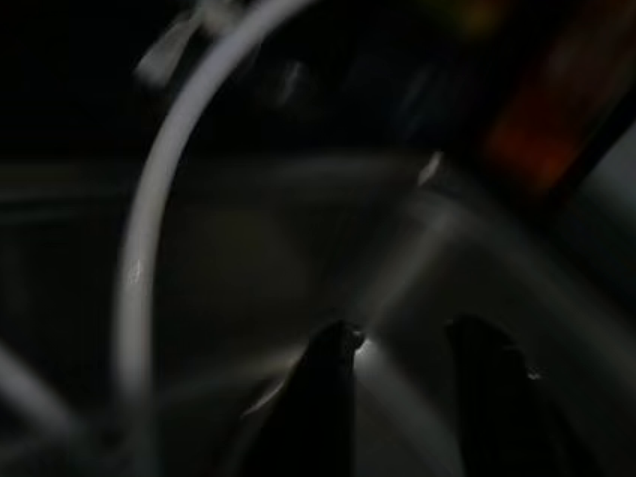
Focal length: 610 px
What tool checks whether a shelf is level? A spirit level
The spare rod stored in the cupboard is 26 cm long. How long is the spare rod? The spare rod is 26 cm long.
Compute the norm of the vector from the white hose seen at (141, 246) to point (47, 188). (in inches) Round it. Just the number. 2
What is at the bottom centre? It is a dark finger of the gripper.
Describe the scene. This is a dim, blurry close-up of a grey surface with a bright glint. A pale curved tube or cable runs down the left, and a reddish-orange shape shows at the upper right. Dark gripper fingers reach in from the bottom.
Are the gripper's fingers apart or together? Apart
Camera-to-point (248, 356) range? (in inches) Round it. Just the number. 21
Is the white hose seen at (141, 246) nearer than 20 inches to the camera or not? yes
